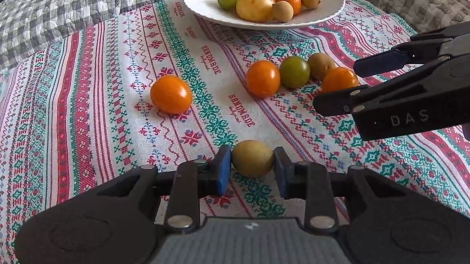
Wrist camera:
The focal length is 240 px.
**Question:** To swap the orange tomato at [171, 95] and the green tomato at [294, 69], which way should someone at the camera slide the green tomato at [294, 69], right or left?
**Answer:** Left

**Question:** Would pushing the green tomato at [294, 69] toward the orange tomato at [171, 95] send it rightward in this image?
**Answer:** No

**Question:** Would turning the camera to the right make the patterned cloth at [80, 120] drift toward the edge of the frame?
**Answer:** Yes

